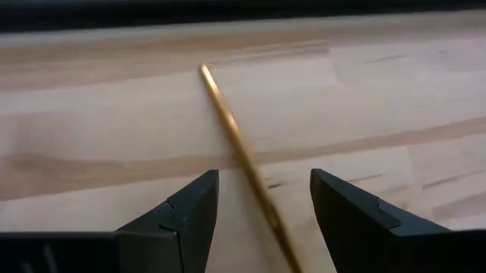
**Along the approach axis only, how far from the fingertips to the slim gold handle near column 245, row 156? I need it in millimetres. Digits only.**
25

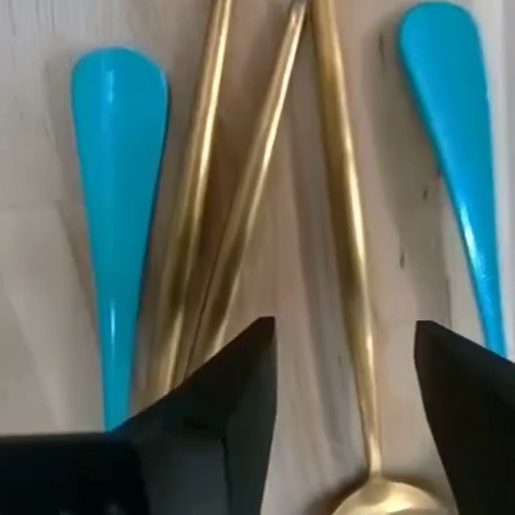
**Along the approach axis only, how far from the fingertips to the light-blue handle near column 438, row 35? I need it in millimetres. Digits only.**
29

